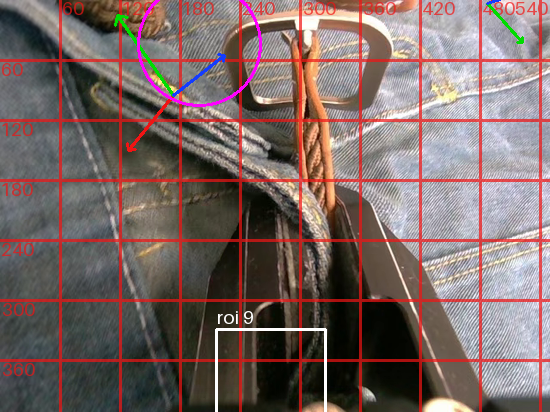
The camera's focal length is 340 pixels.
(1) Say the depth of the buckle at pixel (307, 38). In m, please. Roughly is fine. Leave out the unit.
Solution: 0.09
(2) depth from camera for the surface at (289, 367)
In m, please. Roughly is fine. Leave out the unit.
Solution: 0.06
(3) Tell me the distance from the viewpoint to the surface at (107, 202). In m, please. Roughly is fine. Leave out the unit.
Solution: 0.09
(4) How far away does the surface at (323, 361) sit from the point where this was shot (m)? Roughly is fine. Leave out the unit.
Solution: 0.06
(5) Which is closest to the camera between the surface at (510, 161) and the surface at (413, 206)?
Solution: surface at (413, 206)
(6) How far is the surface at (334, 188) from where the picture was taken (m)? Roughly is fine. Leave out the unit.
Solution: 0.08
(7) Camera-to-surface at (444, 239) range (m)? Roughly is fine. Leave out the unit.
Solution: 0.13
